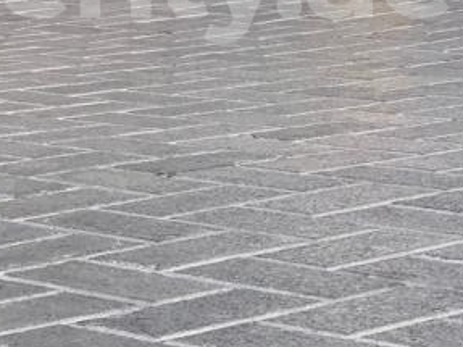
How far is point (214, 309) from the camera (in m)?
3.281
